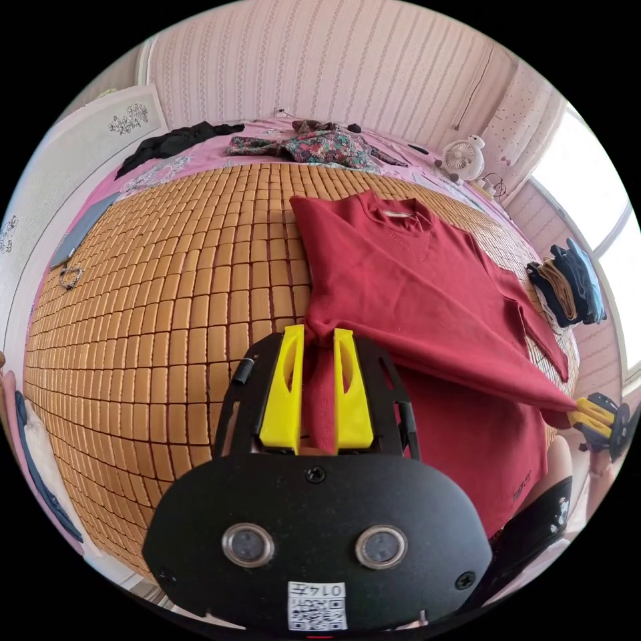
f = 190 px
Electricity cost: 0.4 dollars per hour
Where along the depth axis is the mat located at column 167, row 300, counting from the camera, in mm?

The mat located at column 167, row 300 sits about 194 mm away.

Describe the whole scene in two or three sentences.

A red long-sleeved top is spread out on a tan tiled mat, with a black gripper with yellow fingers in the foreground and another similar gripper at the right. Other clothes lie at the far edge of the mat, and a stack of folded clothes sits on the right near a window. A small white fan stands near the patterned pink wall at the back.

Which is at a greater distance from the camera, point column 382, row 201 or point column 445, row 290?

The farther one is point column 382, row 201.

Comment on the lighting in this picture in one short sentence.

The scene is lit by daylight, with the window on the right looking very bright.

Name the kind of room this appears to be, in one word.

Bedroom

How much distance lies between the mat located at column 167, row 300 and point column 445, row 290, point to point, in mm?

Roughly 413 mm.

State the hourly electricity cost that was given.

The electricity cost is 0.4 dollars per hour.

